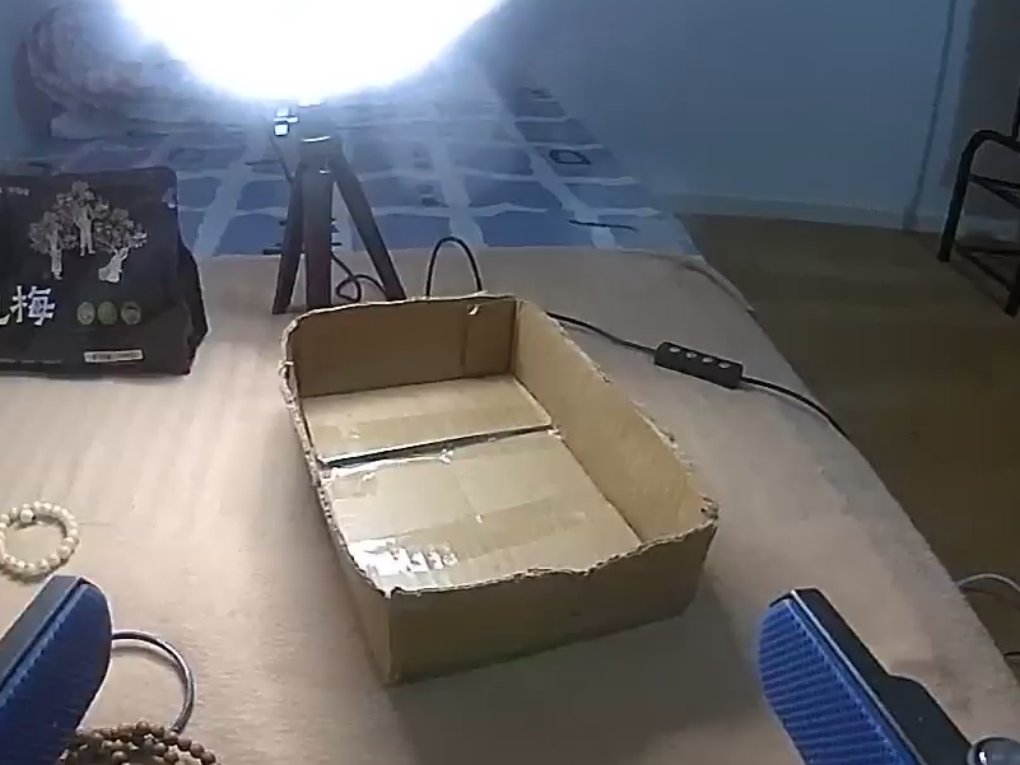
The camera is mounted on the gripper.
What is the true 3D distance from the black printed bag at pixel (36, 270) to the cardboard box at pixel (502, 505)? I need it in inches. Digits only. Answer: 15.2
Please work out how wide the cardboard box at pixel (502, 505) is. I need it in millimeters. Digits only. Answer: 188
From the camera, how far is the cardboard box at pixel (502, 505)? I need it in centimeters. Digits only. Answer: 44.0
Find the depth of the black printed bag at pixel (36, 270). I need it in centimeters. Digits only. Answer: 54.2
